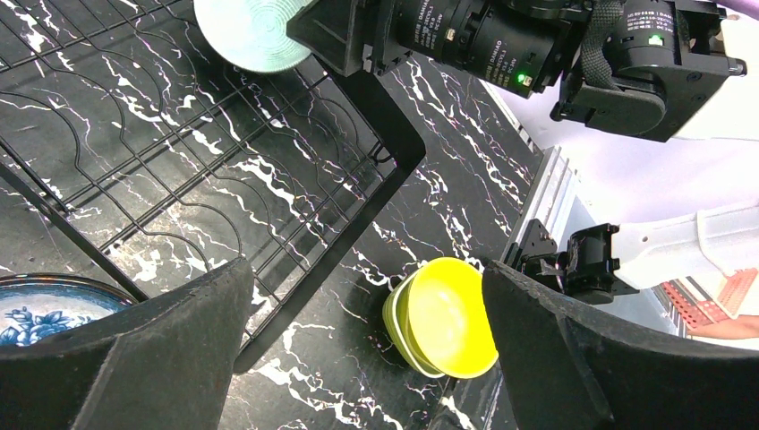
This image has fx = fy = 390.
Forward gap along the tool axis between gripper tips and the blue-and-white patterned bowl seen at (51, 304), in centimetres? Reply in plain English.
Only counting the approach direction, the blue-and-white patterned bowl seen at (51, 304) is forward of the fingertip plane by 1.1cm.
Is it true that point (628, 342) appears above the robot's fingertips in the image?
No.
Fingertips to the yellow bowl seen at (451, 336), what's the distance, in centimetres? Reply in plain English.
Measured from the fingertips, the yellow bowl seen at (451, 336) is 28.9cm away.
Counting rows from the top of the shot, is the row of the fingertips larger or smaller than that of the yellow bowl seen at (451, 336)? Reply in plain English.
The row number is smaller for the fingertips.
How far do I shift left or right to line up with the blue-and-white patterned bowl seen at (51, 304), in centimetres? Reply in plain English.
The left/right displacement of the blue-and-white patterned bowl seen at (51, 304) relative to the tool tip is 16.5cm left.
